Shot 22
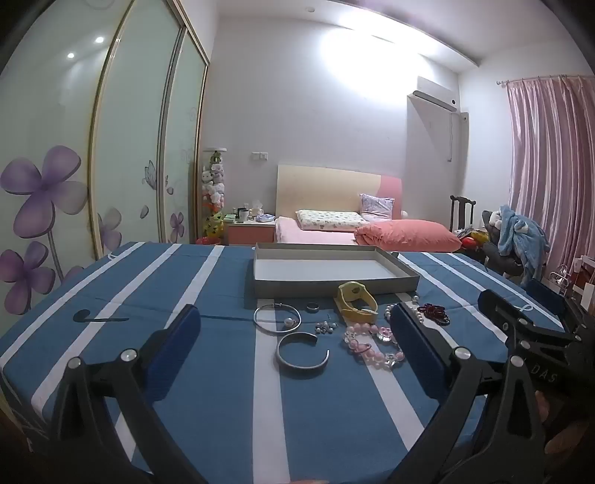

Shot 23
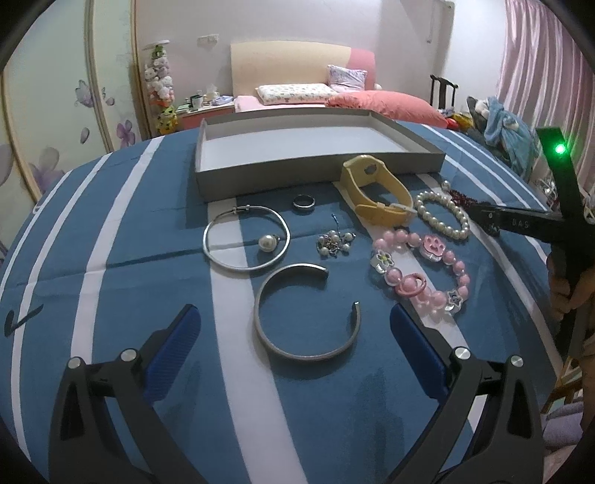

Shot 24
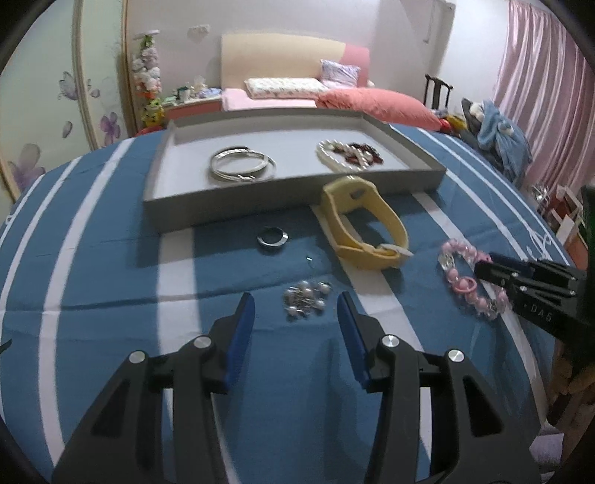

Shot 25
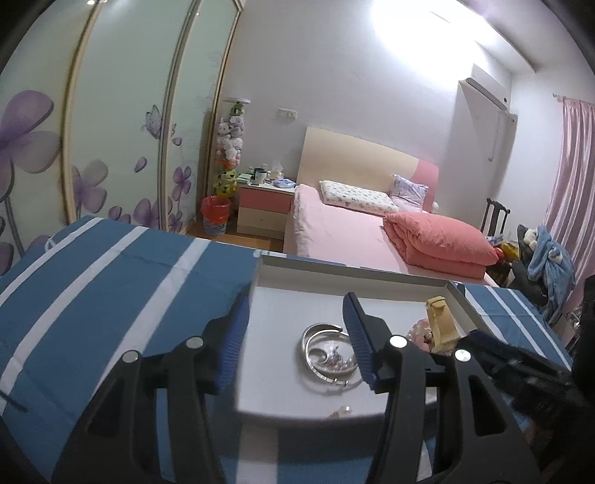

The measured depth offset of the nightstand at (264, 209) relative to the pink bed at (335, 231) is 23.0 inches.
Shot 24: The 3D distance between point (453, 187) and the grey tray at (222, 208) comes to 12.5 inches.
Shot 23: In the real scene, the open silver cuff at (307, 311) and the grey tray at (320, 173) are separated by 5.7 inches, point to point.
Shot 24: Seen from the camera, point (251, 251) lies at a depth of 6.5 inches.
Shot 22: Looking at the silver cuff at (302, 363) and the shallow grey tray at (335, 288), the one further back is the shallow grey tray.
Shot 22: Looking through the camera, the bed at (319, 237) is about 73.4 inches away.
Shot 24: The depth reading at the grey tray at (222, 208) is 6.7 inches.
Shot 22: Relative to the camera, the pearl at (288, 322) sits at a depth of 12.1 inches.
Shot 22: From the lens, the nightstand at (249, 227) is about 85.0 inches away.
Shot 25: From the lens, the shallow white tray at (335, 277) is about 12.3 inches away.
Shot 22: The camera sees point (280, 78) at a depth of 81.4 inches.
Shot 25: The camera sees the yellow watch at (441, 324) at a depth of 8.1 inches.
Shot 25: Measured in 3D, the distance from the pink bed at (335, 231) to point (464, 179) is 82.3 inches.
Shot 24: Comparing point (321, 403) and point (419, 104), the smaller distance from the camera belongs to point (321, 403).
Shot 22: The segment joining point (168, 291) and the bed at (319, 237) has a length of 61.8 inches.
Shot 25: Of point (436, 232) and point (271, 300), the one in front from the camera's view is point (271, 300).
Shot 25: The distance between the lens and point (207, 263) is 12.4 inches.
